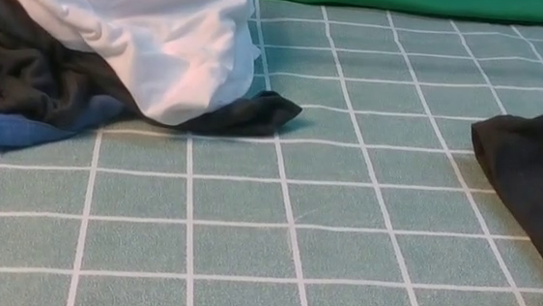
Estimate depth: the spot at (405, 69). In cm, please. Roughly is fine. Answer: 57 centimeters.
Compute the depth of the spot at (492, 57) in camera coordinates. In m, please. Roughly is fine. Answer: 0.59 meters.
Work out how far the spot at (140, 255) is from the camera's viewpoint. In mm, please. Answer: 373 millimeters.
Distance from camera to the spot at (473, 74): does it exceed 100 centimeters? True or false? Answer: False.
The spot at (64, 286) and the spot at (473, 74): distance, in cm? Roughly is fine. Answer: 32 centimeters.
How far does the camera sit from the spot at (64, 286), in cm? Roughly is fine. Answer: 35 centimeters.
